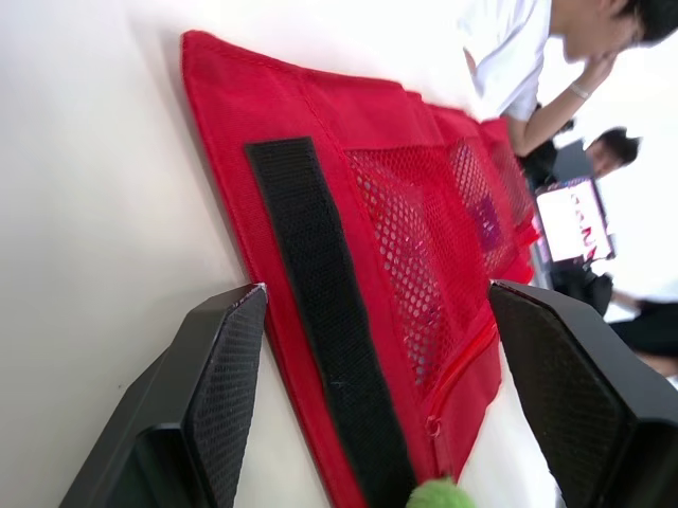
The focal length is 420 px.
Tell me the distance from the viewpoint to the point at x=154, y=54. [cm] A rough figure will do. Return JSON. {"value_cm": 10}
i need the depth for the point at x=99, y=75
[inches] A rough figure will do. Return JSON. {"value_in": 3}
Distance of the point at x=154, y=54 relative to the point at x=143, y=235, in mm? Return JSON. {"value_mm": 46}
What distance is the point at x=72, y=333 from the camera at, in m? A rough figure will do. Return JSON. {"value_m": 0.07}
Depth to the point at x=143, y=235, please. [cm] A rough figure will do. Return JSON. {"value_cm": 9}
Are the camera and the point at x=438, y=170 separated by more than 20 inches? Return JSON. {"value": false}
